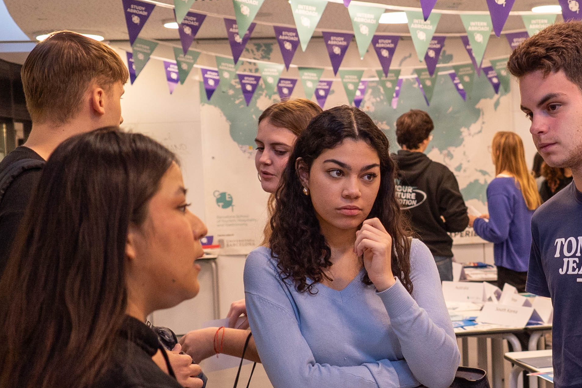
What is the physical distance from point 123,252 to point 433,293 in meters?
1.10

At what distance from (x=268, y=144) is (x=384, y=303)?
1.09 meters

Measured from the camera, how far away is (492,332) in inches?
175

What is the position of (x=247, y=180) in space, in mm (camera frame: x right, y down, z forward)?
(-472, -152, 10531)

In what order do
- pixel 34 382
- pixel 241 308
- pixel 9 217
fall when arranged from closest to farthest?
pixel 34 382
pixel 9 217
pixel 241 308

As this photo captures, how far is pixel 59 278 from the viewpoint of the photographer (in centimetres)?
113

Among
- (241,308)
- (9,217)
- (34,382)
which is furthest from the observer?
(241,308)

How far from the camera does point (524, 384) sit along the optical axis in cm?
560

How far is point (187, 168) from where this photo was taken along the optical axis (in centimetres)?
1059

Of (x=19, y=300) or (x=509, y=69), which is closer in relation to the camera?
(x=19, y=300)

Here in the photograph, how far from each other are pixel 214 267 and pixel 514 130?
12.6 feet

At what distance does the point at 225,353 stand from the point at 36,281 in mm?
1419

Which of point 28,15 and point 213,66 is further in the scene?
point 213,66

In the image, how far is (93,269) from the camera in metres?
1.13

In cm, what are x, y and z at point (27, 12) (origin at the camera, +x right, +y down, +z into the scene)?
(-229, -160, 853)

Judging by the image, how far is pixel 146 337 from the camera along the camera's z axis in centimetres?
116

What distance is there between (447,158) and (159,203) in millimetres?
9549

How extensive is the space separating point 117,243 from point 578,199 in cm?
120

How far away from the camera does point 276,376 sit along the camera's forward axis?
6.22 feet

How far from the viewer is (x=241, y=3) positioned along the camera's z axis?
19.8 ft

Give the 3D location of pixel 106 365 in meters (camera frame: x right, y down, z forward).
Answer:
(-0.21, 0.20, 1.07)

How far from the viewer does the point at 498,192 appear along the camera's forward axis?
5.80 meters

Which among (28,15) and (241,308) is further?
(28,15)
